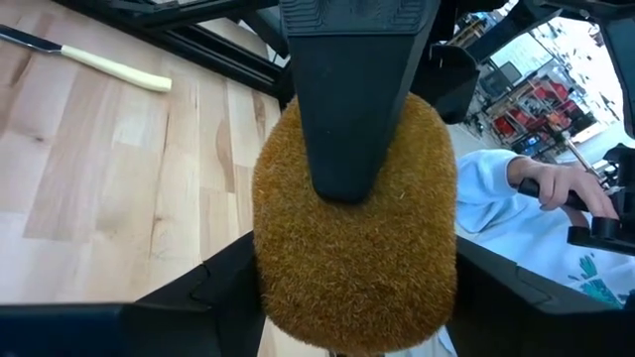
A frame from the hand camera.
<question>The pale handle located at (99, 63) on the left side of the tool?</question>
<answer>yes</answer>
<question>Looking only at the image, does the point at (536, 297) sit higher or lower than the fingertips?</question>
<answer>In the image, the point at (536, 297) appears lower than the fingertips.</answer>
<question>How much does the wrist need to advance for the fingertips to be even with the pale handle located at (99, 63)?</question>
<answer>I'd say 0.28 m.</answer>
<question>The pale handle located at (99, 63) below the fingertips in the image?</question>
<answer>No.</answer>
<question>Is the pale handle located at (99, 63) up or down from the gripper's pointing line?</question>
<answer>Move up.</answer>
